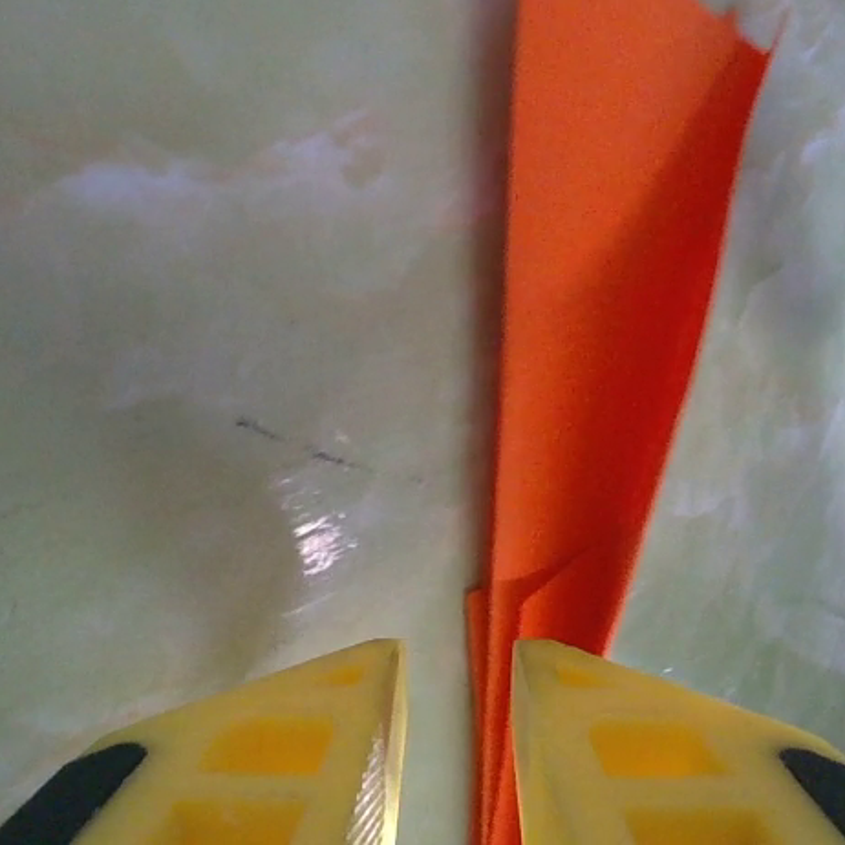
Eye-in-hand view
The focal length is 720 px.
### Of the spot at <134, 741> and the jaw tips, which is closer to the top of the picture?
the jaw tips

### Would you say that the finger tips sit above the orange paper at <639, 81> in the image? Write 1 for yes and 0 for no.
0

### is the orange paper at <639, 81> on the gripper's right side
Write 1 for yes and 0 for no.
1

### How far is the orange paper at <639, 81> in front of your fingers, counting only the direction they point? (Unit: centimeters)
7.7

